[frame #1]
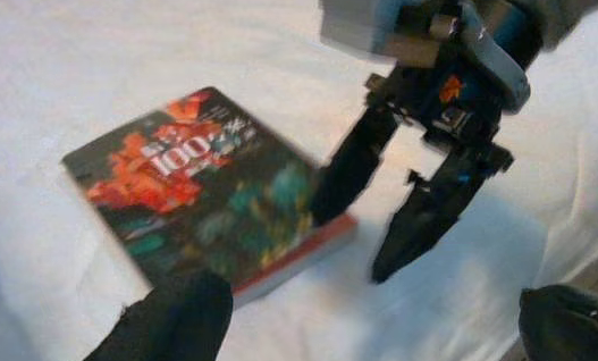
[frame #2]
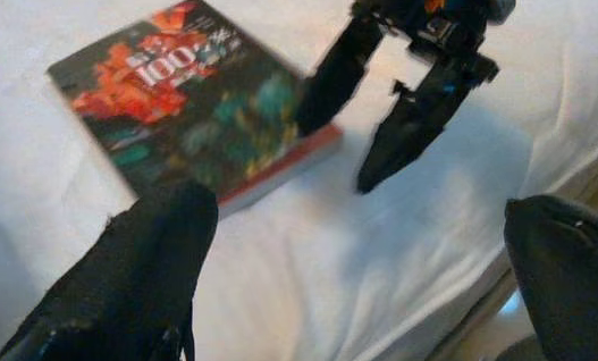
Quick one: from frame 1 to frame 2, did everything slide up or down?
Up.
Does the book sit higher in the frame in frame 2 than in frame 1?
Yes.
